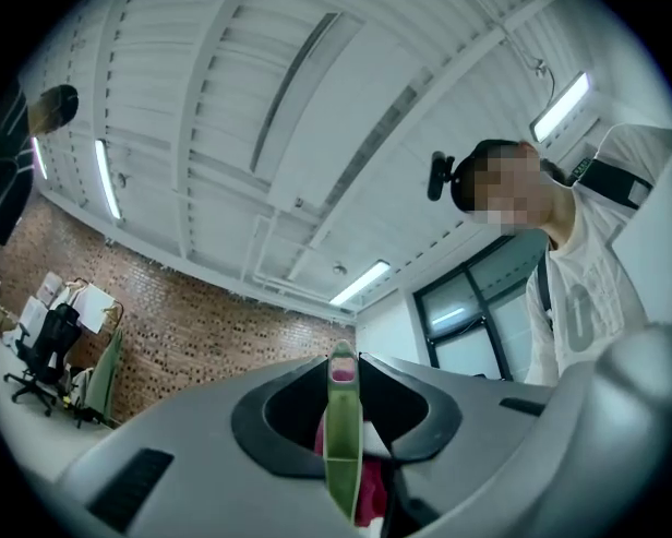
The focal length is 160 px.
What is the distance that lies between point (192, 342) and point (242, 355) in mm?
733

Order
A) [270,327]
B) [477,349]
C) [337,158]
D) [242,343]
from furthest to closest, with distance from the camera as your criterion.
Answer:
1. [270,327]
2. [242,343]
3. [477,349]
4. [337,158]

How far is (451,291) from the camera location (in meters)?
2.247

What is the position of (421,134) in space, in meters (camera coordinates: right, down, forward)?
(0.803, -1.283, 1.211)

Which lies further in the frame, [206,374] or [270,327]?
[270,327]

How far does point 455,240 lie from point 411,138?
4.848 ft

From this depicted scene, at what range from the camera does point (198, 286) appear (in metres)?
2.189

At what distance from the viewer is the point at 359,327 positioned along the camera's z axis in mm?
3285

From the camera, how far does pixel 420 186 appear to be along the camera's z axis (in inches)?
64.15

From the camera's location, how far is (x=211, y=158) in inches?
53.72

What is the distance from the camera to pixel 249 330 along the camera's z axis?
2.301 m

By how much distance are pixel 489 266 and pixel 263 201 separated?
3121 mm

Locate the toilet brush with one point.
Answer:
(343, 442)

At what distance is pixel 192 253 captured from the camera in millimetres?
2413

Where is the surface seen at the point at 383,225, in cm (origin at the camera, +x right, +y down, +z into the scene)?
(61.4, -56.9, 206.0)

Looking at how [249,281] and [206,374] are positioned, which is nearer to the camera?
[206,374]

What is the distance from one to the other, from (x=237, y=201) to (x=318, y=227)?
1.063 meters

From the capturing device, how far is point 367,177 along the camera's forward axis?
4.722ft
